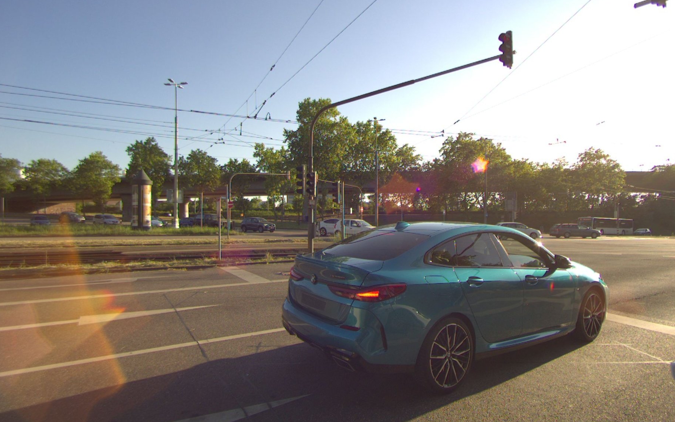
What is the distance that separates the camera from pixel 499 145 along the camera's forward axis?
262 feet

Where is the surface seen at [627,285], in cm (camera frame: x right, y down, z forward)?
(660, 162, 835)

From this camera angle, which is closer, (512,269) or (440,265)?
(440,265)

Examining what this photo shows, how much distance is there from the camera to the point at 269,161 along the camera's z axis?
177 ft

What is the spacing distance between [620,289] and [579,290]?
479 cm

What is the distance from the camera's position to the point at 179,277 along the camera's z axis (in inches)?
343

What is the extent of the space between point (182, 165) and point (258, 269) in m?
70.7

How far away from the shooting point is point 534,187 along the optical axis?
66032 mm

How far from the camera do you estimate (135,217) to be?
30.9m

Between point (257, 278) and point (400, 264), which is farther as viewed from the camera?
point (257, 278)

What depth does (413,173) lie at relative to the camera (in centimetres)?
7762

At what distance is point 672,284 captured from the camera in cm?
843

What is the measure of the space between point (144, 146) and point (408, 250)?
258 ft

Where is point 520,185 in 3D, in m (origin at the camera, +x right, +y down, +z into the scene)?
(33.24, -4.33, 66.57)

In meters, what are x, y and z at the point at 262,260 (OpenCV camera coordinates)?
(-2.48, 1.57, 12.04)

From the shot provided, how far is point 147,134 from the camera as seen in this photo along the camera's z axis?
68510 mm

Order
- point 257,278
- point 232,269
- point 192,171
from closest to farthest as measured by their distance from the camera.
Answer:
point 257,278 → point 232,269 → point 192,171

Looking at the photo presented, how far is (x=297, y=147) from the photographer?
49554mm

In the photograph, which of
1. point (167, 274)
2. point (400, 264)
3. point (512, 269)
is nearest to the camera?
point (400, 264)

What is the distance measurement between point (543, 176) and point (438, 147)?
20.7 meters

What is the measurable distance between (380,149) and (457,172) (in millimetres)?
21495

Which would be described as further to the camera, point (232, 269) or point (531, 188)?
point (531, 188)

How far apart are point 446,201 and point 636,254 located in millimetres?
56608
